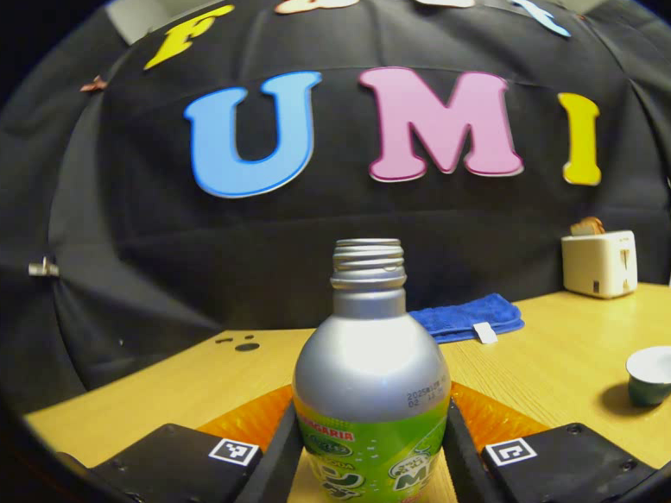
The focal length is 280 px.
Which one is more in the foreground, the green label near (376, 454) or the surface at (541, 195)? Answer in JSON.
=> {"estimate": "green label near (376, 454)"}
What depth does the camera see the surface at (559, 223) at, in mm? Answer in JSON.
=> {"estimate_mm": 507}
Work out how far the surface at (571, 231) is from the camera's viewpoint. (Unit: mm) Answer in JSON.
=> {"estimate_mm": 508}
What distance separates the surface at (256, 192) from the camera, in mm? Answer in JSON.
=> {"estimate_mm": 528}
Find the distance between the surface at (444, 369) and the camera. (Unit: mm) Answer in JSON.
=> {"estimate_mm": 81}
How much distance lies between the green label near (376, 454) and the surface at (444, 369), point to point, in mm? Answer in JSON.
=> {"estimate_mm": 41}
how far away is the surface at (571, 231) from the surface at (288, 446)
(Unit: mm) Answer in JSON.
=> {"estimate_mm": 752}
Is the surface at (288, 446) less than 40mm away from where the picture was taken? Answer in JSON.
=> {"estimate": false}
